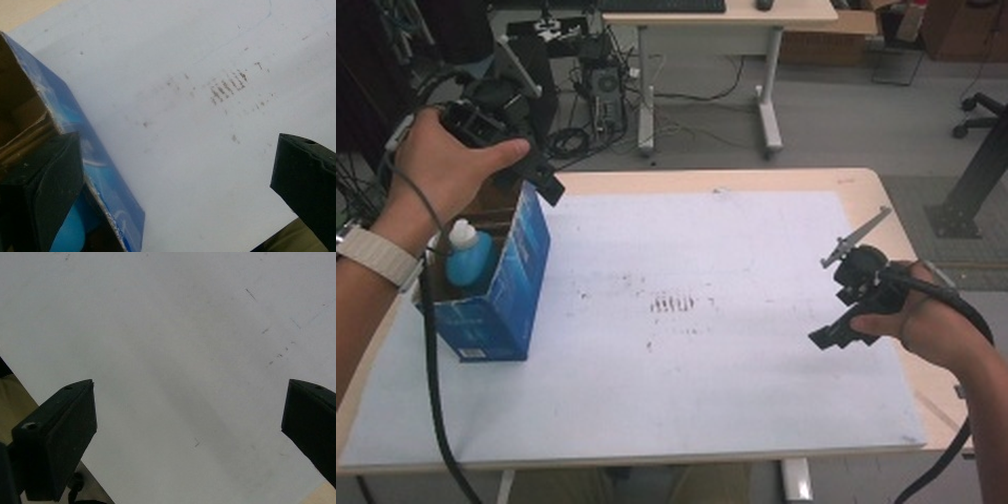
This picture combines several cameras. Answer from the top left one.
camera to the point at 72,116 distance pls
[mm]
271 mm.
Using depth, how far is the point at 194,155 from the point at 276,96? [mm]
169 mm.
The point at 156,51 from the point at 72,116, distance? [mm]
187 mm.
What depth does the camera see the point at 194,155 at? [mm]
381 mm.
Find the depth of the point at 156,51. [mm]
390 mm.
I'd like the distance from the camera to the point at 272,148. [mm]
395 mm.
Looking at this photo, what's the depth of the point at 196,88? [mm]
391 mm.
